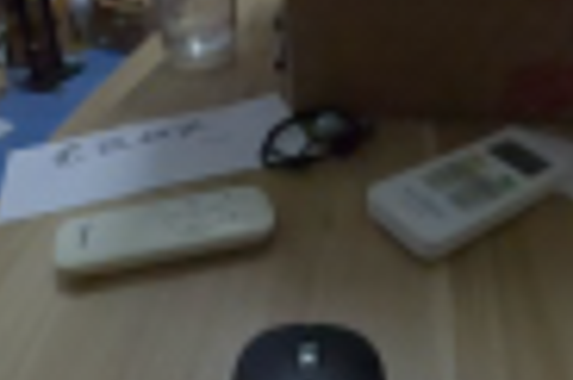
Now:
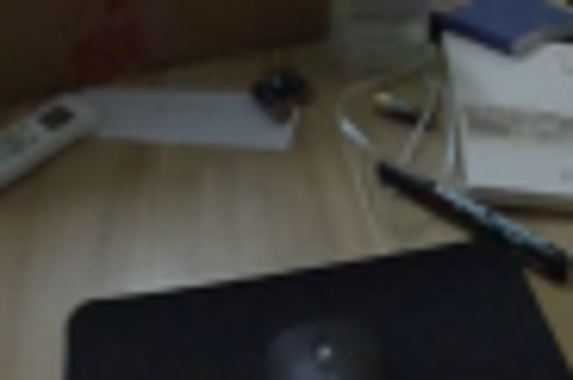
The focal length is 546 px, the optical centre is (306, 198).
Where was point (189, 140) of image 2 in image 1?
out of view
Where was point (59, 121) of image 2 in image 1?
[529, 164]
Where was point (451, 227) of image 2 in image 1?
out of view
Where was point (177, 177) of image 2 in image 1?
out of view
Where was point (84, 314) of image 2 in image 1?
out of view
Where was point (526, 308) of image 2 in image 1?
out of view
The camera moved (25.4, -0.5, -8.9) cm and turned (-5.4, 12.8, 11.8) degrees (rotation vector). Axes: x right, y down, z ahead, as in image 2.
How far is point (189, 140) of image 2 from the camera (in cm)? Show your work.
In image 1: out of view, so can't triangulate
Estimated depth: about 41.2 cm
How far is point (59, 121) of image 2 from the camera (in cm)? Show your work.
In image 1: (529, 164)
Lens distortion: too large to triangulate
Estimated depth: about 40.9 cm
